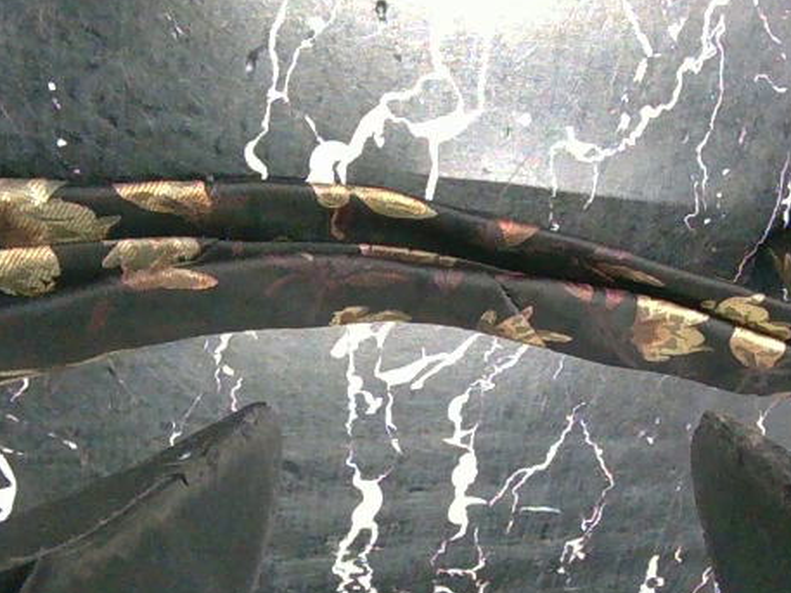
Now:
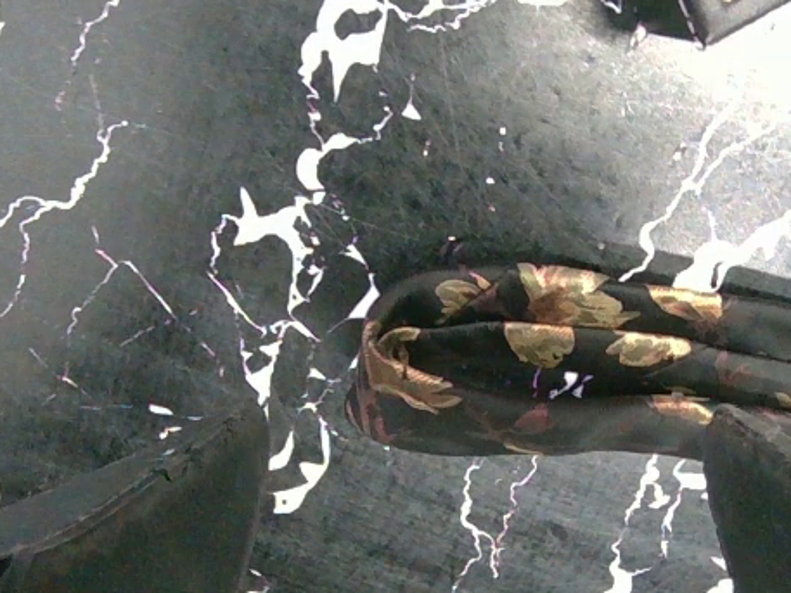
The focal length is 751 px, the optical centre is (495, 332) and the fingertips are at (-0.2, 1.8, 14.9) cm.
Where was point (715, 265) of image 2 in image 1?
[333, 166]
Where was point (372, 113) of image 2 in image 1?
out of view
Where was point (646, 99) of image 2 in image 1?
[194, 17]
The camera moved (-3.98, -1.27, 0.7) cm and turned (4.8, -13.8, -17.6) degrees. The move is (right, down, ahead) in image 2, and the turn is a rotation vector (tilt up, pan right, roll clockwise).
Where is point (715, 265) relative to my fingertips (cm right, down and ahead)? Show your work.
Same point in image 1: (333, 166)
Lens distortion: small
Corrected for the turn = (333, 166) rotated by (-4.8, 13.8, 17.6) degrees = (561, 220)
Disparity in x = 561 − 715 = -154 px
Pixels from centre = 561 − 495 = 66 px
Depth = (focal length × move right − pixels from centre × move ahead) ÷ disparity = (751 × (-3.98) − 66 × 0.7) ÷ (-154) = (-2988.98 − 46.2) ÷ (-154) = -3035.18 ÷ (-154) = 19.7 cm
Right of the camera = (x − centre x) × depth ÷ focal length = (715 − 495) × 19.7 ÷ 751 = 5.8 cm
Down from the camera = (y − centre y) × depth ÷ focal length = (265 − 332) × 19.7 ÷ 751 = -1.8 cm
From the fingertips = (right, down, depth) − fingertips = (5.8, -1.8, 19.7) − (-0.2, 1.8, 14.9) = (6.0, -3.6, 4.8) cm
Between the fingers? no
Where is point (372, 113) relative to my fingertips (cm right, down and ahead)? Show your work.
Same point in image 1: out of view, so can't triangulate
Depth ≈ 17.8 cm
Right of the camera = (x − centre x) × depth ÷ focal length = (372 − 495) × 17.8 ÷ 751 = -2.9 cm
Down from the camera = (y − centre y) × depth ÷ focal length = (113 − 332) × 17.8 ÷ 751 = -5.2 cm
From the fingertips = (right, down, depth) − fingertips = (-2.9, -5.2, 17.8) − (-0.2, 1.8, 14.9) = (-2.7, -7.0, 2.9) cm
Between the fingers? no
